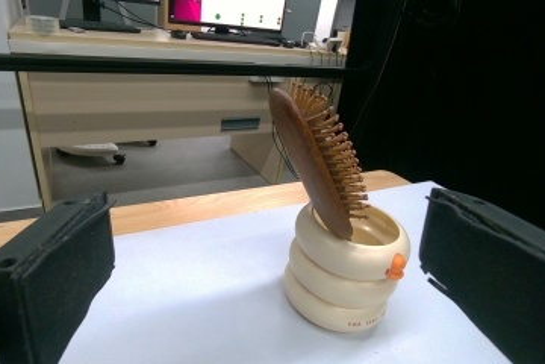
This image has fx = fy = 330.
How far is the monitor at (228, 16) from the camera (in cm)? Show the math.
Actual span ≈ 61.6 cm
Endpoints: (168, 16), (283, 16)
Span in the image = 283 - 168 = 115 px
Distance = focal length * actual span / span in the image = 330 * 61.6 / 115 = 176.8 cm
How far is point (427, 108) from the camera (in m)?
1.414
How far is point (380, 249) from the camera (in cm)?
26.9
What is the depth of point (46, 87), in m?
1.210
